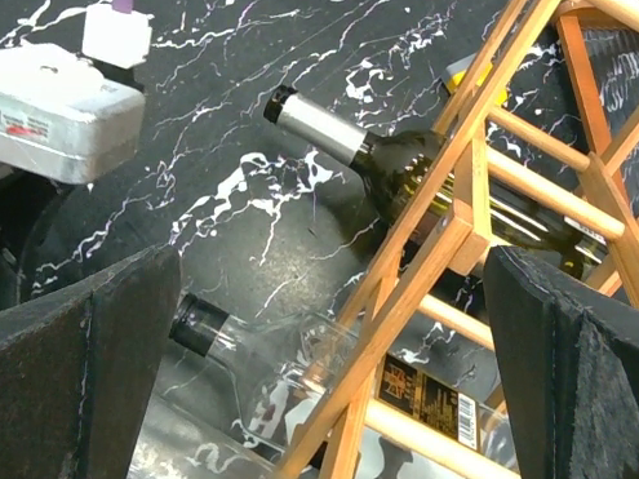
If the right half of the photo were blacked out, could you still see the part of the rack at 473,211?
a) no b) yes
a
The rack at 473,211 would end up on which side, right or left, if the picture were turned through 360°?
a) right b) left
a
